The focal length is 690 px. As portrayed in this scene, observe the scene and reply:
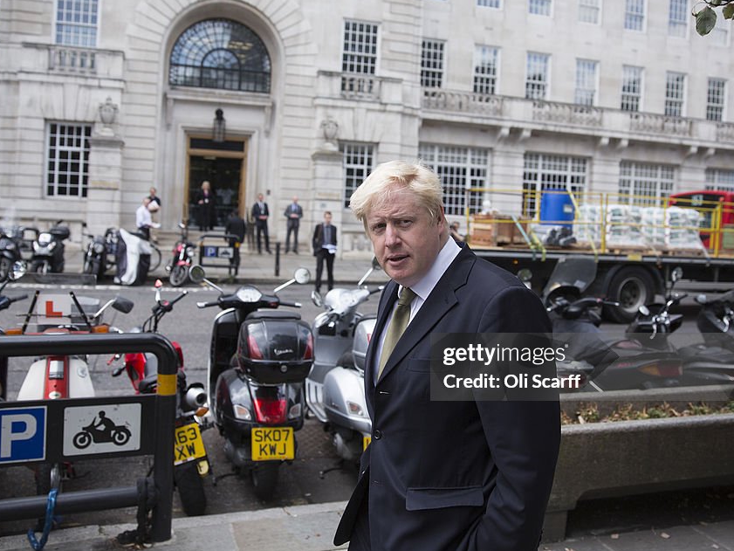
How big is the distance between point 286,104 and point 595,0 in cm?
1130

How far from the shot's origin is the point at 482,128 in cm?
2755

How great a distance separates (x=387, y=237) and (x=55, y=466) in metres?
2.95

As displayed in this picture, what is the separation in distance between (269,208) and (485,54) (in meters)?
10.9

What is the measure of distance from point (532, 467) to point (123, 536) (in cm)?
273

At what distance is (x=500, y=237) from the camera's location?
1317 centimetres

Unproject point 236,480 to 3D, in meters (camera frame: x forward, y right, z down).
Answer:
(5.04, -0.95, 1.50)

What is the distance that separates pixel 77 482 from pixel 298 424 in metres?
1.63

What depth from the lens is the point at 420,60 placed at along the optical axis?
86.7 ft

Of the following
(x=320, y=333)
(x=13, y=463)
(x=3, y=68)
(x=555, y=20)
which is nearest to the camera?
(x=13, y=463)

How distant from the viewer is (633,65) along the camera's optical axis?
29011 mm

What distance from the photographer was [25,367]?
24.5ft

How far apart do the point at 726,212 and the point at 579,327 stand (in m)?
13.6

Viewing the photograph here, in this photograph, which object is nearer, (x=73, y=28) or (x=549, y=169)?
(x=73, y=28)

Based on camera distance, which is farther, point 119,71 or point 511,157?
point 511,157

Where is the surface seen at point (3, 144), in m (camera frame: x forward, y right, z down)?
(22.13, -11.92, -4.29)

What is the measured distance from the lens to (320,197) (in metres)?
24.0

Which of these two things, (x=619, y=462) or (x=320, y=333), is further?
(x=320, y=333)

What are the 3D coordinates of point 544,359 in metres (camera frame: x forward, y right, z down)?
(1.95, 0.49, 0.23)

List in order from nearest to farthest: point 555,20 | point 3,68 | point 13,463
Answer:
point 13,463
point 3,68
point 555,20

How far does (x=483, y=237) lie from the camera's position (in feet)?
44.3

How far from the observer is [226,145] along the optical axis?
2525 cm

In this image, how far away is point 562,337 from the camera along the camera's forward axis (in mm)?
3847
